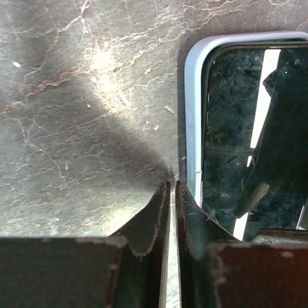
### Looking at this photo, what's the depth of the pale blue phone case at pixel (192, 122) in centimeters? Just the number.
13.5

### So is the point at (240, 146) further from the camera than 7cm, would you say?
yes

### Work out how far the point at (138, 64) is from the camera's viewpoint. Report lengths in centimeters. Just the number.
11.9

### From the camera's viewpoint, is the point at (58, 44) closer in than the point at (88, 185)?
yes

### How far away from the viewer does the point at (273, 104) sit in centimeters? Just the number.
13.6

### What depth does the camera see the point at (269, 87) at in centimeters? Just the number.
13.2

### Tell me the distance between the pale blue phone case at pixel (192, 122) and the point at (269, 87). Report lengths in centimeters. Just the number.
4.2

